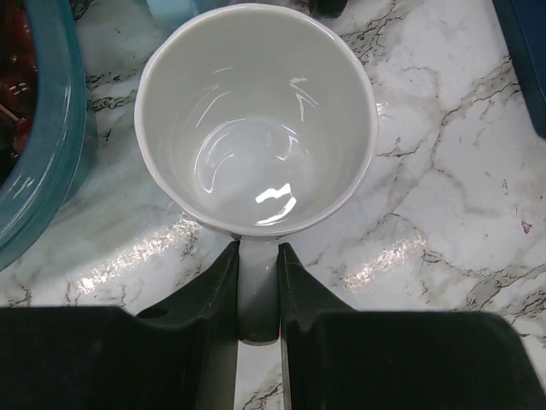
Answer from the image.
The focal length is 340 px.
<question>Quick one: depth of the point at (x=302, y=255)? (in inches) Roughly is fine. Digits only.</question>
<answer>8</answer>
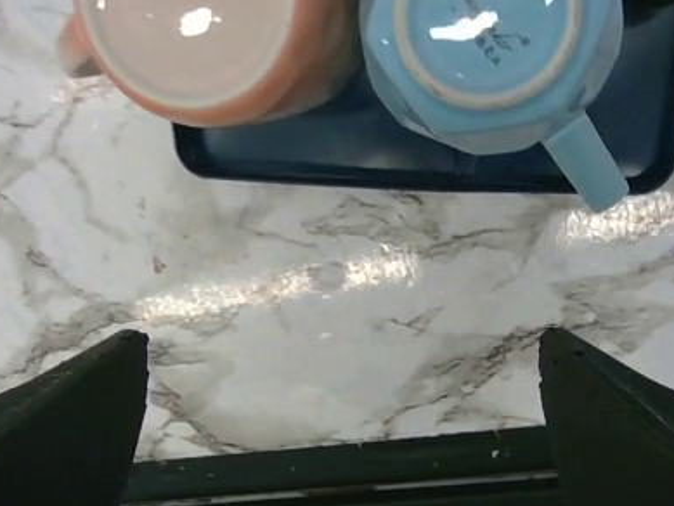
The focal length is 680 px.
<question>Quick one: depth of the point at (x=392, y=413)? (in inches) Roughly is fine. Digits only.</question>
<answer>13</answer>
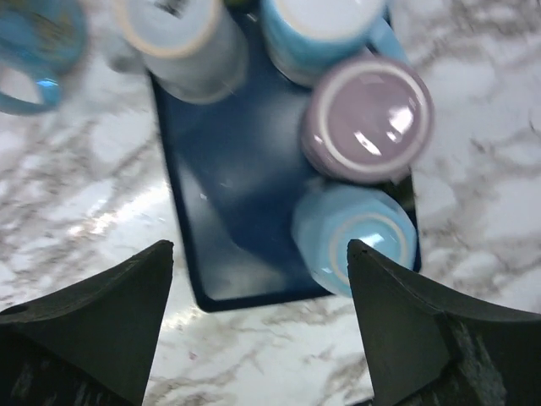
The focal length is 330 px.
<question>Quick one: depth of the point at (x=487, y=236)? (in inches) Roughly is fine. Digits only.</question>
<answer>12</answer>
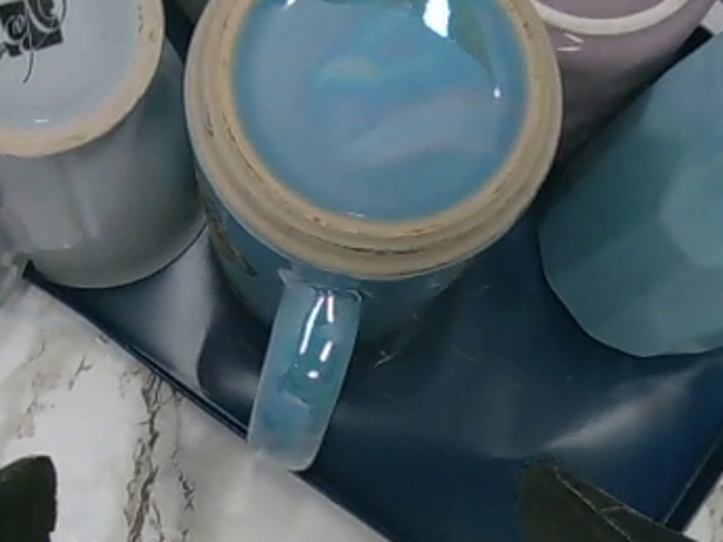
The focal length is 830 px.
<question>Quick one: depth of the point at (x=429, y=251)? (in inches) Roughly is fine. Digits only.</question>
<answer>7</answer>
